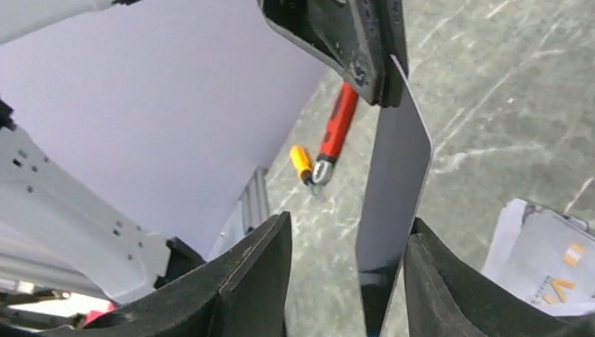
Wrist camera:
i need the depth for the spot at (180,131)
80.4 cm.
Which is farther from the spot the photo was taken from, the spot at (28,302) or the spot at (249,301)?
The spot at (28,302).
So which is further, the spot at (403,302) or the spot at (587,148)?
The spot at (403,302).
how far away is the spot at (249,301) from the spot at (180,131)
73.3 cm.
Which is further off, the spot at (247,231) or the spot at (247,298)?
The spot at (247,231).
